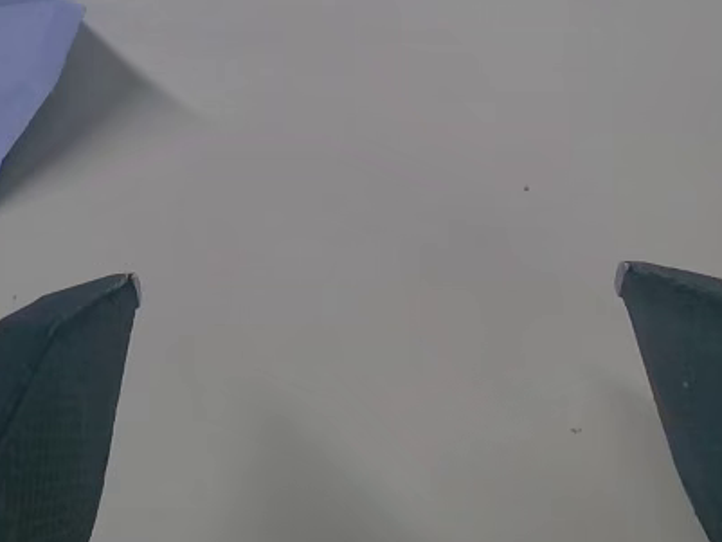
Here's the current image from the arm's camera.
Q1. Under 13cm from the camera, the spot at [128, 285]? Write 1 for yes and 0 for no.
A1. 1

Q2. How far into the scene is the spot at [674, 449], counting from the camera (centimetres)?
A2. approximately 9.2cm

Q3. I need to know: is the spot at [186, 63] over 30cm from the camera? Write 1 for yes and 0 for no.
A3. 0

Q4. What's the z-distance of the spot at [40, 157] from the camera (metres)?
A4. approximately 0.198m

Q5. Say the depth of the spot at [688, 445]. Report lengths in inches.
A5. approximately 3.5in

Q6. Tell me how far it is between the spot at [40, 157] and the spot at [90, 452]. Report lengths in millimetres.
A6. approximately 142mm

